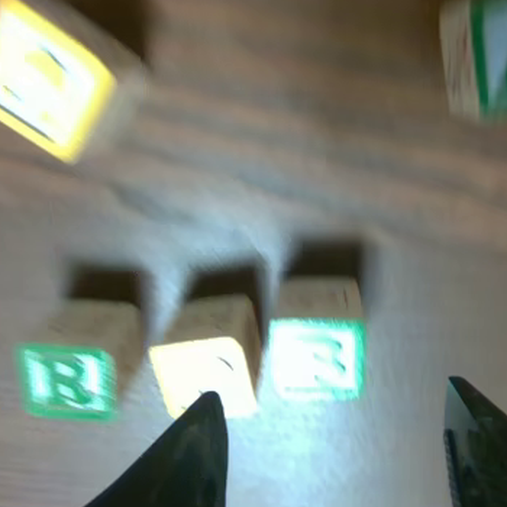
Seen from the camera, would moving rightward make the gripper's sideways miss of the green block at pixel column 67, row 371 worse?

yes

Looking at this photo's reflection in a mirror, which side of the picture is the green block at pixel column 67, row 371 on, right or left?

right

